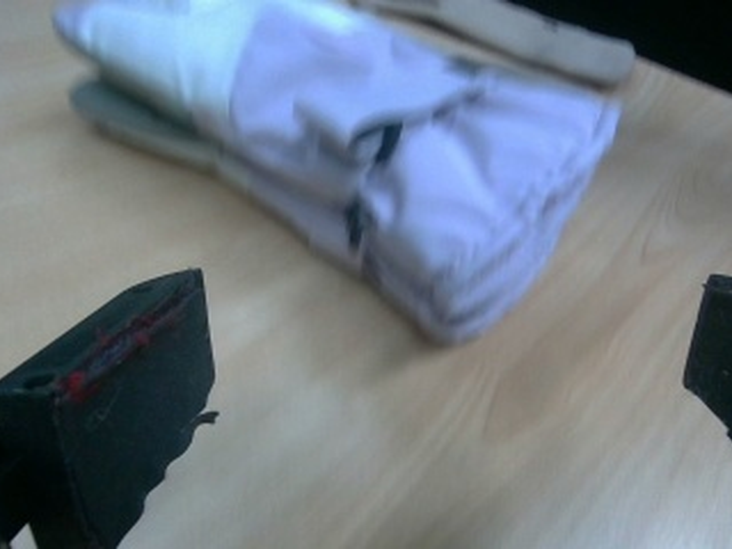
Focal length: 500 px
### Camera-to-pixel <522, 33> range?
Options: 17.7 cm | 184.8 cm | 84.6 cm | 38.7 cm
38.7 cm

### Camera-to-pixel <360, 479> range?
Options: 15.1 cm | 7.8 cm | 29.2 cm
15.1 cm

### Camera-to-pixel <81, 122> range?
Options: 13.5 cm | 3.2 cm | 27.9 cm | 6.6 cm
27.9 cm

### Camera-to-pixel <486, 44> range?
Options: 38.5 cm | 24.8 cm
38.5 cm

